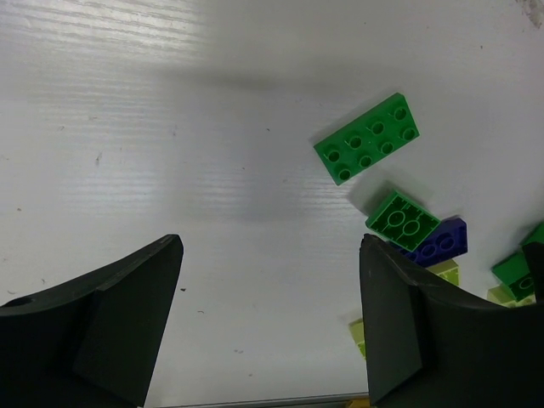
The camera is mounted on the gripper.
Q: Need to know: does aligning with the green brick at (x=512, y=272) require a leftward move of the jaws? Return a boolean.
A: False
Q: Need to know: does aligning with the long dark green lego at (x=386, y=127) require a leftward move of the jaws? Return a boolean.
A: False
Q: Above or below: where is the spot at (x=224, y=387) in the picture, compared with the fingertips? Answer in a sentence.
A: The spot at (x=224, y=387) appears below the fingertips in the picture.
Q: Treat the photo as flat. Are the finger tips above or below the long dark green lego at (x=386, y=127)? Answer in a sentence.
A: In the photo, the finger tips are below the long dark green lego at (x=386, y=127).
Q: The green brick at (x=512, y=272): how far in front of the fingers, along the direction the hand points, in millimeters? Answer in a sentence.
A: Along the gripper's pointing direction, the green brick at (x=512, y=272) lies ahead of the fingertips by 59 millimeters.
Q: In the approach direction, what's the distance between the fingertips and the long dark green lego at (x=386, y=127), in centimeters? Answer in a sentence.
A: Looking down the gripper's axis, the fingertips are behind the long dark green lego at (x=386, y=127) by 9.2 centimeters.
